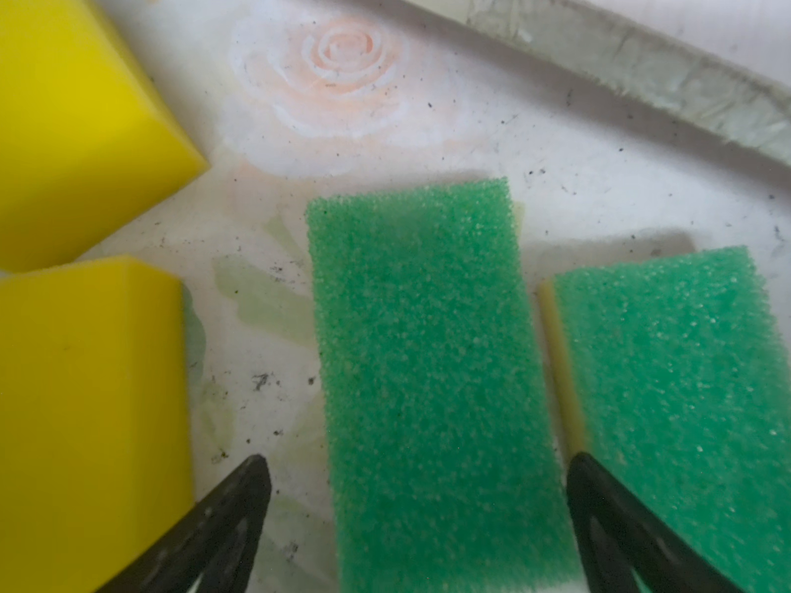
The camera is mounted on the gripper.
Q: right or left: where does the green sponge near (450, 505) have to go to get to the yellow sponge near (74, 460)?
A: Left.
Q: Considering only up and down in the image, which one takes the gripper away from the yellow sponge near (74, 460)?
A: Down.
